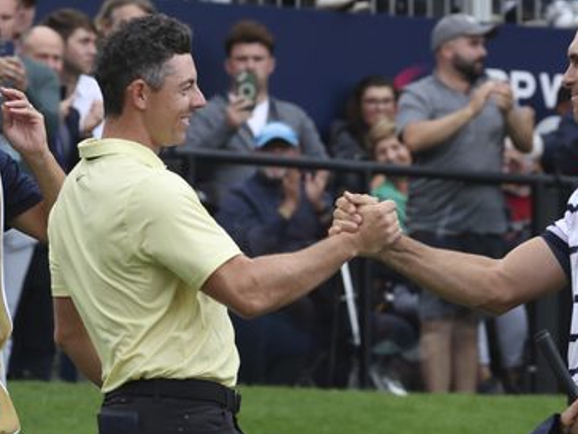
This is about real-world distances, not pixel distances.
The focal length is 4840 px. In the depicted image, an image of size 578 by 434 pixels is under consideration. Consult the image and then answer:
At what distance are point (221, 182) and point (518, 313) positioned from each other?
8.52 ft

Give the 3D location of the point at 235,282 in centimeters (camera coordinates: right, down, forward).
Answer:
(-14, 17, 1232)

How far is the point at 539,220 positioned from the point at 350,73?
276 cm

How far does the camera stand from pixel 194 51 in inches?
1097

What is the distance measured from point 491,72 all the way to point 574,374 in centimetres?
1852

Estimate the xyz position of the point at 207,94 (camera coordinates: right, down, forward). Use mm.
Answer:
(-475, -711, 28179)

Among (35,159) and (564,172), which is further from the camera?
(564,172)

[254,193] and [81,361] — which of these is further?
[254,193]

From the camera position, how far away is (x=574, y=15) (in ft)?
107

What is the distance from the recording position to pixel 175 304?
12.6 meters

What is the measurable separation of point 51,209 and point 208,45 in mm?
15325

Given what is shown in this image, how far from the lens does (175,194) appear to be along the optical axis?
12452 mm

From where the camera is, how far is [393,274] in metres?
27.1

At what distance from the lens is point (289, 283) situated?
41.0 feet

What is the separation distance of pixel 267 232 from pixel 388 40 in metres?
5.15

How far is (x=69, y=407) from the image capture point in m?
24.2

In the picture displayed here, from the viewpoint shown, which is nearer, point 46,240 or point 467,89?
point 46,240

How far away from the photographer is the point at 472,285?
13.8 meters

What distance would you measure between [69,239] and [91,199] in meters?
0.22

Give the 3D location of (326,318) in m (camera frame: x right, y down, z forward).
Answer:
(0.20, 0.56, 26.53)

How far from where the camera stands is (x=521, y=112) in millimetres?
28799
